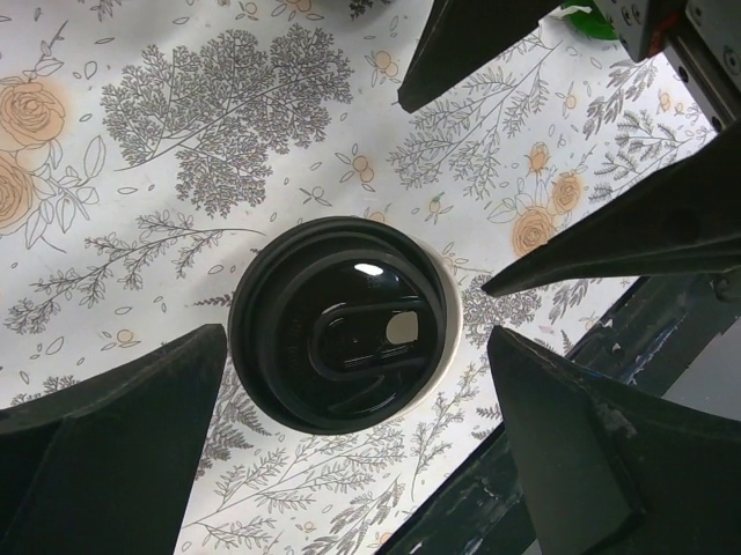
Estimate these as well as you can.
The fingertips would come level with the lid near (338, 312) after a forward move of 0.5 inches.
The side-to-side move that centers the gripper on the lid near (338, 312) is 0.3 inches left.
